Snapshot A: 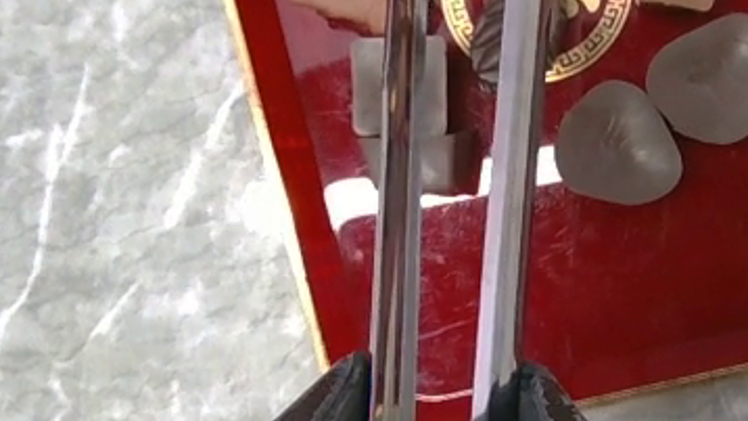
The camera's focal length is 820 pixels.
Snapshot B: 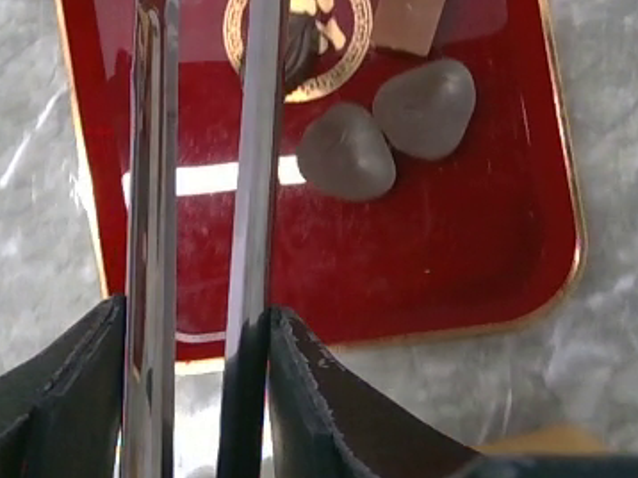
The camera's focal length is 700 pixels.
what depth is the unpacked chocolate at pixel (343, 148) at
About 23.6 cm.
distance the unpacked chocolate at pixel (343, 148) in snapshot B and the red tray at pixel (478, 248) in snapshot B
About 6.2 cm.
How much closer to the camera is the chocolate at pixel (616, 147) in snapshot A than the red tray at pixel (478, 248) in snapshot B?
3.3 cm.
